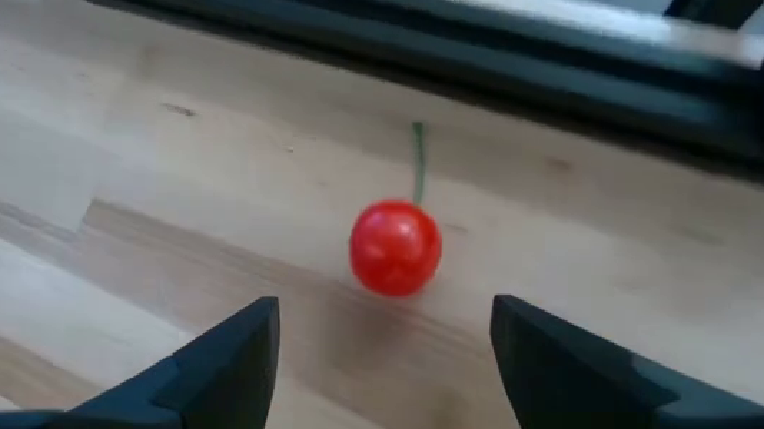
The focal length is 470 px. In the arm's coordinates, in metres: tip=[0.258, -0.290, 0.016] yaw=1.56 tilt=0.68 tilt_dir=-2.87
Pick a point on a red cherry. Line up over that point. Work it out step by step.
Red cherry: at (395, 246)
Where the gripper would land: (402, 325)
Gap right in the image ≈ 0.001 m
Gap up in the image ≈ 0.018 m
Image right, in the arm's axes = (cos(yaw), sin(yaw)) = (cos(1.56), sin(1.56)) = (0.011, 1.000)
Image up, in the arm's axes = (-sin(yaw), cos(yaw)) = (-1.000, 0.011)
Move = gap right × image right + gap up × image up = 0.001 × (0.011, 1.000) + 0.018 × (-1.000, 0.011) = (-0.018, 0.001) m
Target = tip + move = (0.258, -0.290) + (-0.018, 0.001) = (0.240, -0.289) m
Length of the move = √((-0.018)² + 0.001²) = 0.018 m
Already lined up (within 0.02 m)? 0.018 < 0.02, so yes
